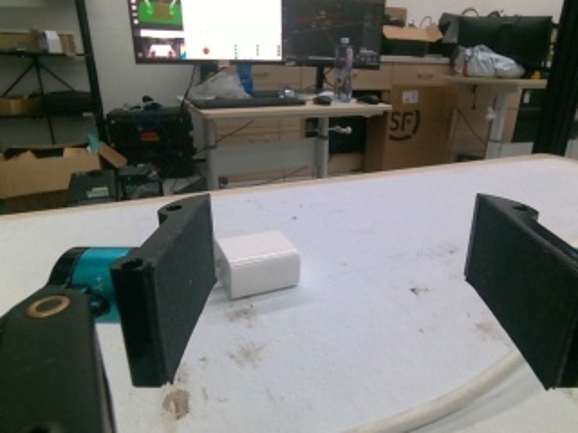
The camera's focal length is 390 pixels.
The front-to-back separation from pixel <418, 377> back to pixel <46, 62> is 2.58 m.
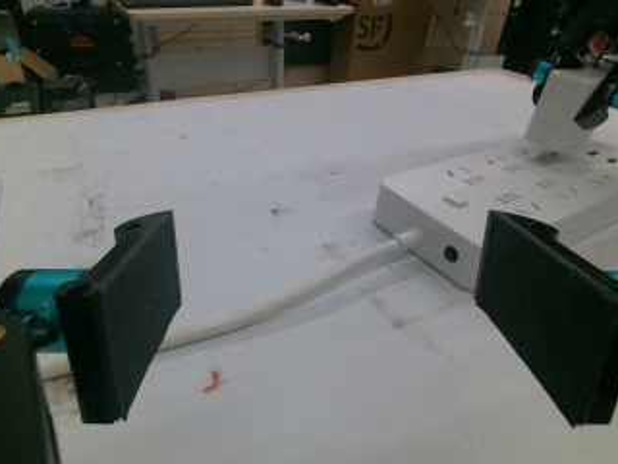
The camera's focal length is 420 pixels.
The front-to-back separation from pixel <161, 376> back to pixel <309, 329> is 0.03 m.
